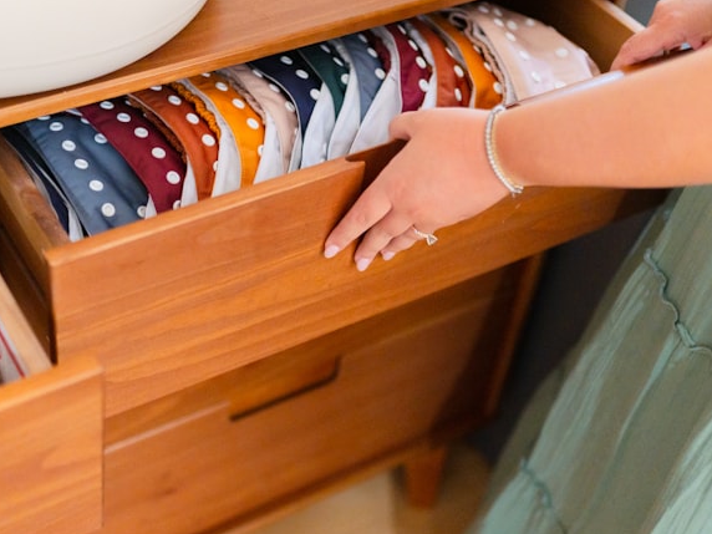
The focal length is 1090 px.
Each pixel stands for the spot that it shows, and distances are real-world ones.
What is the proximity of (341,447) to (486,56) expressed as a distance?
0.48 metres

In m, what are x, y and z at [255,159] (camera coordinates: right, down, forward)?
(-0.09, -0.09, 0.93)

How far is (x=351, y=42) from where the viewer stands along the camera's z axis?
3.36 ft

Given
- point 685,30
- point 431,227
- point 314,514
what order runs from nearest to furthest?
point 431,227 → point 685,30 → point 314,514

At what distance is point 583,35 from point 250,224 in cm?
48

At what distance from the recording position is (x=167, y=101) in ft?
3.03

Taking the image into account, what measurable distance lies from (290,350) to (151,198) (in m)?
0.28

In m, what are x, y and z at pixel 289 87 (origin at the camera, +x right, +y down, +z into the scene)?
(-0.06, -0.16, 0.96)

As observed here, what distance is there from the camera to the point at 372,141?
1.00 m

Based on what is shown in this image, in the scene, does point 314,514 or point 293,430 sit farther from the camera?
point 314,514

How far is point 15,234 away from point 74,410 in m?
0.22

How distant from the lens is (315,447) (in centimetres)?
123

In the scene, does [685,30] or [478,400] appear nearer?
[685,30]

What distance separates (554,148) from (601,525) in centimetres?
52

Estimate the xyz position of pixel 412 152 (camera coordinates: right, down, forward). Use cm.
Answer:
(4, -8, 80)

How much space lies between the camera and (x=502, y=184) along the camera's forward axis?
0.79 m

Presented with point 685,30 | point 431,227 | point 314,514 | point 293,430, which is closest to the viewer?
point 431,227

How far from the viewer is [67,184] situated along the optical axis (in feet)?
2.78

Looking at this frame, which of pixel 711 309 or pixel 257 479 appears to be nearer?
pixel 711 309

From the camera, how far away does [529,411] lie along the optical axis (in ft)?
4.22

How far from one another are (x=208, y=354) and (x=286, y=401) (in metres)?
0.29

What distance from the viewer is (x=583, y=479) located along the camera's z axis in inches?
45.0

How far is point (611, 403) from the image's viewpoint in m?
1.10
